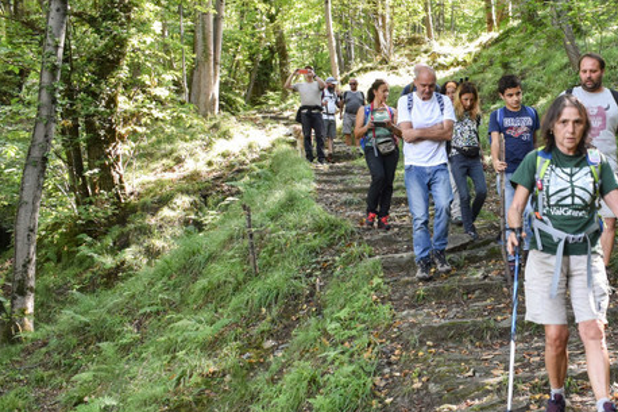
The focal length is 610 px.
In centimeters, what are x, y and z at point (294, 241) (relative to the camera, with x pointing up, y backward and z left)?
(-49, -867, 20)

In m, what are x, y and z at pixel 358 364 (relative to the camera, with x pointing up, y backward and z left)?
(-1.43, -5.56, -0.45)

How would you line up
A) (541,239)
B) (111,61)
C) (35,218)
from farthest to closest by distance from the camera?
1. (111,61)
2. (35,218)
3. (541,239)

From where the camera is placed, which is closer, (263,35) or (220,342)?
(220,342)

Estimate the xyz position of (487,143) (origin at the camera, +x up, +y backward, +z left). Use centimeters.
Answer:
(127, -1238, -364)

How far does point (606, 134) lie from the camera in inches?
214

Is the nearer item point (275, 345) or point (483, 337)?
point (483, 337)

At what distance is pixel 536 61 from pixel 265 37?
14.9m

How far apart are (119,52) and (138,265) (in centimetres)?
444

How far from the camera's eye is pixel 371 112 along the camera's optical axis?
7896mm

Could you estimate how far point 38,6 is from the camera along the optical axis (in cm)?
1290

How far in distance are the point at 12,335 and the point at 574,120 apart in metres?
9.53

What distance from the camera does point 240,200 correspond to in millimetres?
11964

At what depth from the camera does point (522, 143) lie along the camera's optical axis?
6287 millimetres

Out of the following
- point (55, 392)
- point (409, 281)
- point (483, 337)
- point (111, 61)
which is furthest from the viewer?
point (111, 61)

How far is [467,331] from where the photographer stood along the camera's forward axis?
224 inches

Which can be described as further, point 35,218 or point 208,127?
point 208,127

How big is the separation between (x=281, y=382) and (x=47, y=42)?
7.18m

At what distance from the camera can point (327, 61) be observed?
108 ft

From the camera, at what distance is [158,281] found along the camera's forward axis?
10.1 m

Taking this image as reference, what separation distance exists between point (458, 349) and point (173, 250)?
6481 mm

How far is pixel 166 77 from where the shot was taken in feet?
45.0

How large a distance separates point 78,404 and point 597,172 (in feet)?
21.8
